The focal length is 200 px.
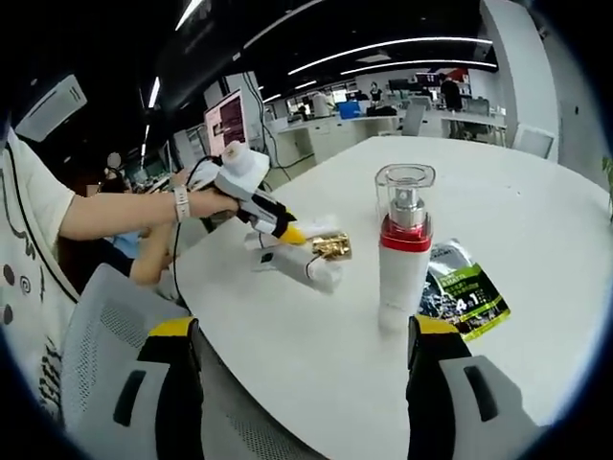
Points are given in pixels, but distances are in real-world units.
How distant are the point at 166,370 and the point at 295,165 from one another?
3.868m

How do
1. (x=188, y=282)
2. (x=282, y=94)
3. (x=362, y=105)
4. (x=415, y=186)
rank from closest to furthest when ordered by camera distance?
(x=415, y=186) < (x=188, y=282) < (x=362, y=105) < (x=282, y=94)

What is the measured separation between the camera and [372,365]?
0.530 feet

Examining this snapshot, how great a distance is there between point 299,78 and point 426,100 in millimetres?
3398

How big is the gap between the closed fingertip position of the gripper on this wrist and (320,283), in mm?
154

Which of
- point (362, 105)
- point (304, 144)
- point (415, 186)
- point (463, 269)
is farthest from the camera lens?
point (304, 144)

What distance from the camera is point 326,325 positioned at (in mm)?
220

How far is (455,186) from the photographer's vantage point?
0.387 meters

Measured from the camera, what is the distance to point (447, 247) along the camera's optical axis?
0.820 ft

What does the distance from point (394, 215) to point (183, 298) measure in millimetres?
377

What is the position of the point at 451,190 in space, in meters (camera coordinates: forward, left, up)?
(0.378, -0.349, 0.095)

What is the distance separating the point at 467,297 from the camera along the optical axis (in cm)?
17.3

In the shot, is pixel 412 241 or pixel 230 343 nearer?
pixel 412 241

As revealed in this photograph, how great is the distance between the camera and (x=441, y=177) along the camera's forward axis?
442 millimetres

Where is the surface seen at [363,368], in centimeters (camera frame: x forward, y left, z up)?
(16.2, -6.0, -13.8)

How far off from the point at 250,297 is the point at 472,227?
15.48 inches

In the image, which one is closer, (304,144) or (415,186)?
(415,186)

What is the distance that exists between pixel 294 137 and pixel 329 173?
130.55 inches

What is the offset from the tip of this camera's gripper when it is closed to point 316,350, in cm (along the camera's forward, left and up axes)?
(6.7, -0.3, -7.6)

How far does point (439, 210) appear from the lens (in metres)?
0.333

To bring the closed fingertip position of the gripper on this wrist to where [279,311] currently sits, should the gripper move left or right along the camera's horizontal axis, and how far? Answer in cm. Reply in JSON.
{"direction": "left", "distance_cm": 4.4}

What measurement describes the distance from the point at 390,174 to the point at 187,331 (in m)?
0.150

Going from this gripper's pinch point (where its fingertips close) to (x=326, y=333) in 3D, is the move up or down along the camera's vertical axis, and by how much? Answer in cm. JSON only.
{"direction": "down", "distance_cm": 6.2}

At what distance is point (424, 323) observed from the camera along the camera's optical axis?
8.5 cm

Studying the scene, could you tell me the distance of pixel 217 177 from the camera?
0.276 metres

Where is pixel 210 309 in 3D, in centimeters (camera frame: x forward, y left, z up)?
(28.6, 15.1, -12.7)

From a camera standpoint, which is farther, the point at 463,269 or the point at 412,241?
the point at 463,269
